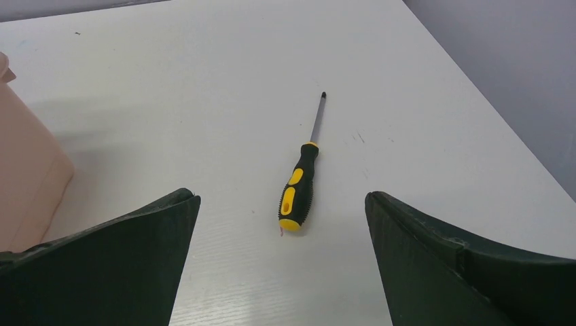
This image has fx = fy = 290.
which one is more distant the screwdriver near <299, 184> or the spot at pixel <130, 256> The screwdriver near <299, 184>, it's more distant.
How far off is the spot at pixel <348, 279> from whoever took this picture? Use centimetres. Somewhere near 26.1 centimetres.
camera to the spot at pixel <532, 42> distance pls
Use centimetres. Roughly 33.9 centimetres.
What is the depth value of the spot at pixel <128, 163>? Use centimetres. I'd estimate 33.6 centimetres.
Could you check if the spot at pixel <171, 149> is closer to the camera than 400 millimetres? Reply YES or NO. YES
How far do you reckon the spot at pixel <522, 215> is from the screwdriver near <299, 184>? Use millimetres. ~226 millimetres
